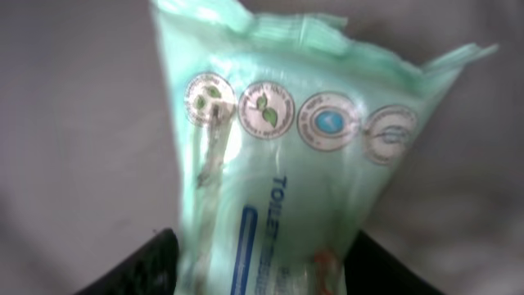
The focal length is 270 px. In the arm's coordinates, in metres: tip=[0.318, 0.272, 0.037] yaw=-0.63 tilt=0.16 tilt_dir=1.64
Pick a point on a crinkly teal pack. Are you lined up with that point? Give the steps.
Crinkly teal pack: at (303, 106)
Going straight down, the gripper lands at: (260, 241)
Offset right in the image: about 0.013 m
Offset up in the image: about 0.048 m
Image right, in the arm's axes = (cos(yaw), sin(yaw)) = (cos(-0.63), sin(-0.63)) = (0.808, -0.589)
Image up, in the arm's axes = (-sin(yaw), cos(yaw)) = (0.589, 0.808)
Move = offset right * image right + offset up * image up = 0.013 * (0.808, -0.589) + 0.048 * (0.589, 0.808) = (0.039, 0.031) m
Goal = tip + move = (0.318, 0.272) + (0.039, 0.031) = (0.357, 0.303) m
Distance to move = sqrt(0.039^2 + 0.031^2) = 0.050 m
Lined up (within 0.02 m)? 0.050 >= 0.02, so no
